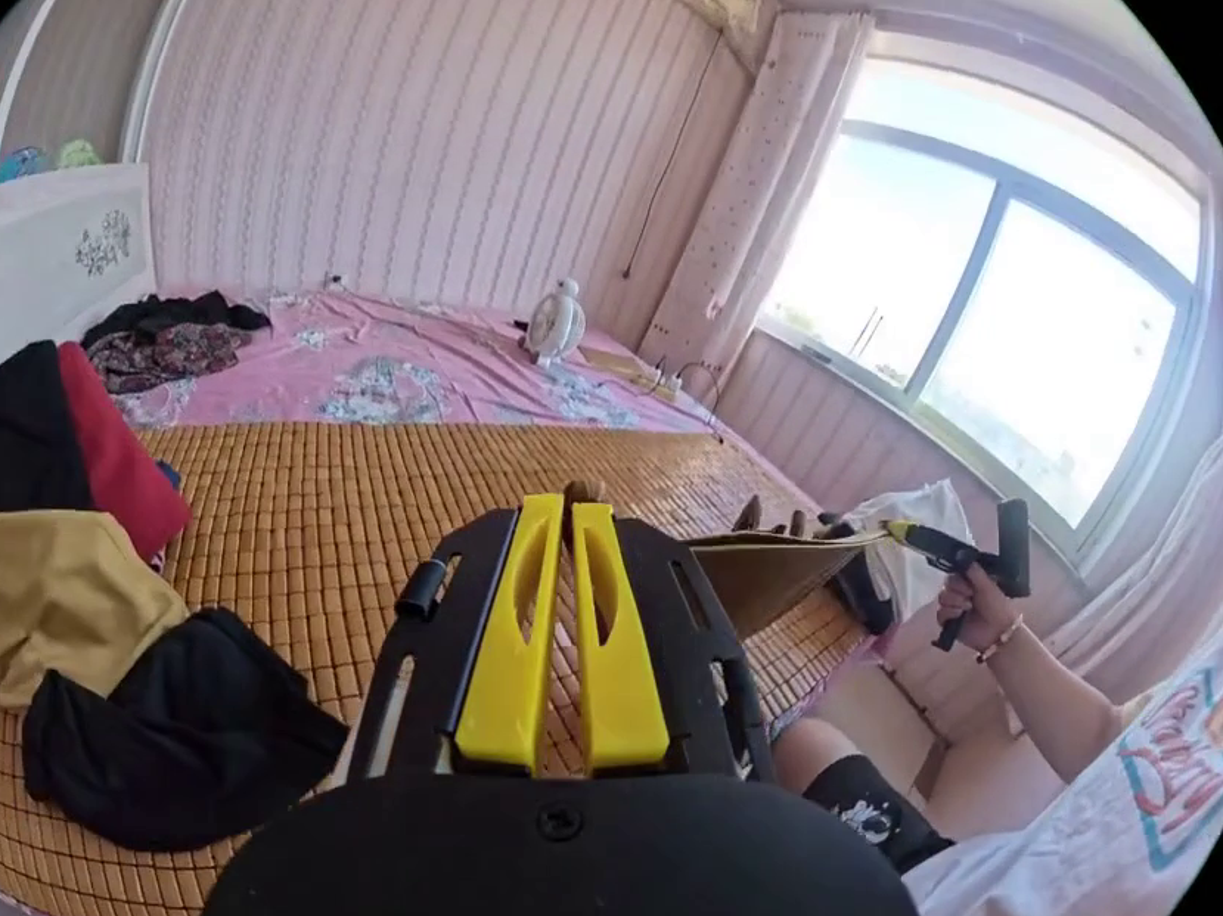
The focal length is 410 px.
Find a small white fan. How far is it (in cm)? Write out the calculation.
Pixel: (558, 320)
Opposite edges: (530, 351), (579, 302)
Size in pixels = sqrt((579 - 530)^2 + (351 - 302)^2) = 69 px
Real size: about 25.0 cm
Depth = focal length * real size / size in pixels = 410 * 25.0 / 69 = 148.6 cm
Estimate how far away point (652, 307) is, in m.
2.176
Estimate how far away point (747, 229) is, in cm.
165.5
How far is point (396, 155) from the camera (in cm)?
121.2
